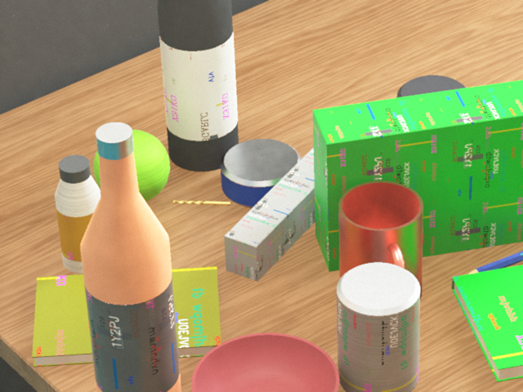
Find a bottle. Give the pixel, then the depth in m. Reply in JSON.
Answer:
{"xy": [128, 278], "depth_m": 1.639}

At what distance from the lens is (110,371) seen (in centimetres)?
170.6

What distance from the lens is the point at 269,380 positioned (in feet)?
5.87

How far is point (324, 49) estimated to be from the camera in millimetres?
2260

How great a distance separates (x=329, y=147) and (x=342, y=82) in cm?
37.7

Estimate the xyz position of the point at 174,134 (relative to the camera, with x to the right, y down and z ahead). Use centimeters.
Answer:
(-9.2, -6.5, 205.6)

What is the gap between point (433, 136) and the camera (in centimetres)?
185.3

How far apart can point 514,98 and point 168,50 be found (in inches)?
14.21

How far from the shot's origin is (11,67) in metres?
2.18

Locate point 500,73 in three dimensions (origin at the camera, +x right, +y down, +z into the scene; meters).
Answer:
(0.270, -0.138, 2.204)

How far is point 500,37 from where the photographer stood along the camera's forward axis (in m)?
2.27

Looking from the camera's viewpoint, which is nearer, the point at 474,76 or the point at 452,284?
the point at 452,284

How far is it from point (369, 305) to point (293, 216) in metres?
0.26

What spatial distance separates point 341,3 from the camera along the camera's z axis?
234.2 cm

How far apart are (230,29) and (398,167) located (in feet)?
0.83

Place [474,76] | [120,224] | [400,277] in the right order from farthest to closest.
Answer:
1. [474,76]
2. [400,277]
3. [120,224]

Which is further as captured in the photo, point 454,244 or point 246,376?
point 454,244

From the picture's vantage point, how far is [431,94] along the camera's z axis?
1894 mm
